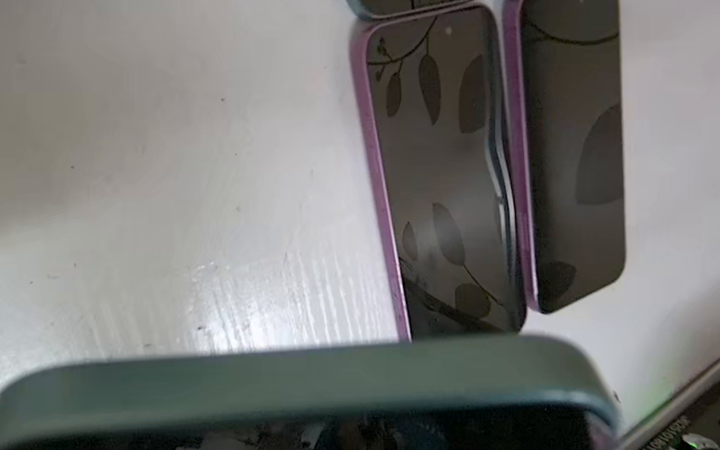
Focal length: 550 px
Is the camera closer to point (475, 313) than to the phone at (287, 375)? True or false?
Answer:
false
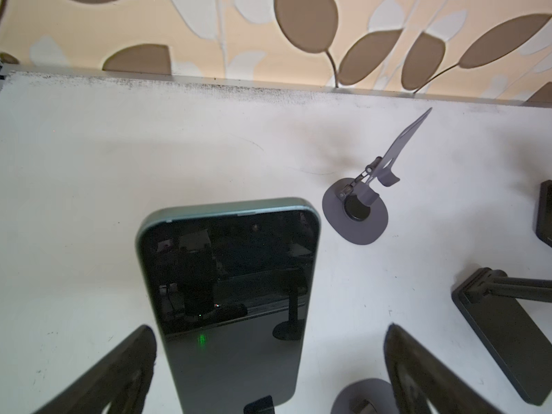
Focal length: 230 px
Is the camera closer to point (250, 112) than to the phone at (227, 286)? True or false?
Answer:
false
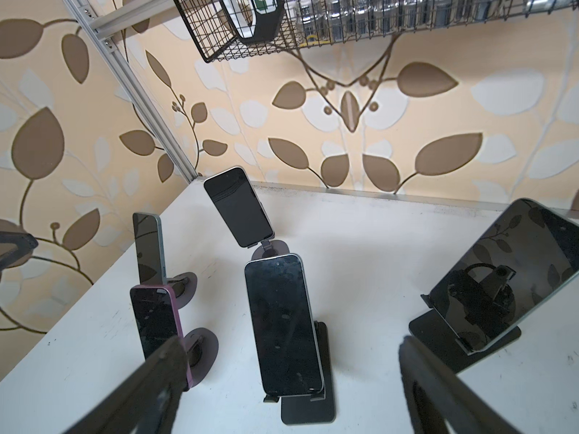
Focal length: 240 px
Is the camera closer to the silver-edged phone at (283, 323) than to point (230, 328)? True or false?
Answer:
true
